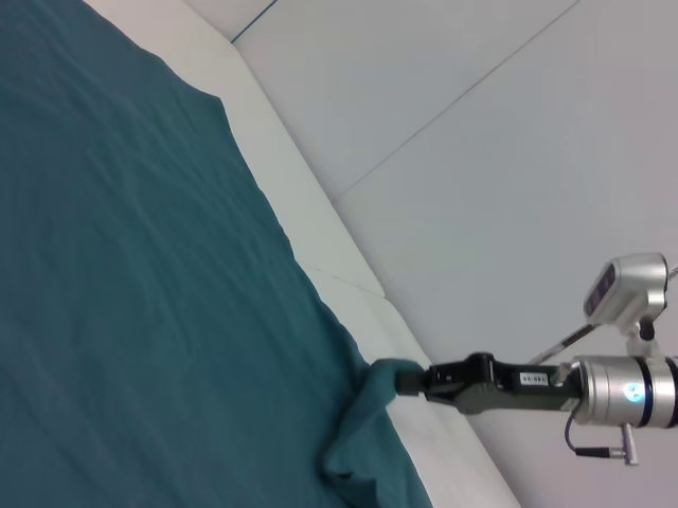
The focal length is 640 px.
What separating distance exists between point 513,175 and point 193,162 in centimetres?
46.1

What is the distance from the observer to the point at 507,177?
0.885 metres

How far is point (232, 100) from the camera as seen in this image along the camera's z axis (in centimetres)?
90.3

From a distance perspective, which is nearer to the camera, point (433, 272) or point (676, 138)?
point (676, 138)

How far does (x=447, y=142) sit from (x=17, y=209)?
0.689m

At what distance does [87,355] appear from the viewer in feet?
1.067

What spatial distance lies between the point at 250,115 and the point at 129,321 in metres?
0.610

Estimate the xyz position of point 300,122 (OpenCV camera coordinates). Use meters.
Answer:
(-0.053, -0.227, 1.074)

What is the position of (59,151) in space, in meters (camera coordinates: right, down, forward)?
(-0.180, -0.071, 0.432)

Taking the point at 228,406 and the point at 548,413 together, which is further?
the point at 548,413

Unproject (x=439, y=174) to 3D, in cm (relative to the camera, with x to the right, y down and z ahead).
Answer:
(15.5, -12.3, 93.9)

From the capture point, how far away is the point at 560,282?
32.73 inches

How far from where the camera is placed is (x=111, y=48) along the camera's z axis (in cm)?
62.7

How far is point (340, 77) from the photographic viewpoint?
3.431ft

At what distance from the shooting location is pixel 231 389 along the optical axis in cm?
41.7

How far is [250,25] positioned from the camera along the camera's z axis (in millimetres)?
1139

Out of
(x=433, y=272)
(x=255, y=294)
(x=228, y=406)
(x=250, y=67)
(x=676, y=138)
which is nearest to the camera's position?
(x=228, y=406)

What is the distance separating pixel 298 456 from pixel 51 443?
194mm

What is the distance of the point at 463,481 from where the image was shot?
689 mm

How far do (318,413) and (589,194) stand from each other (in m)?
0.514

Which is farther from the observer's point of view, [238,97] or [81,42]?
[238,97]

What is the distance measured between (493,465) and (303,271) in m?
0.373

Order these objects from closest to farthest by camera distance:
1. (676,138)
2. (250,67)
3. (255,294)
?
(255,294), (676,138), (250,67)
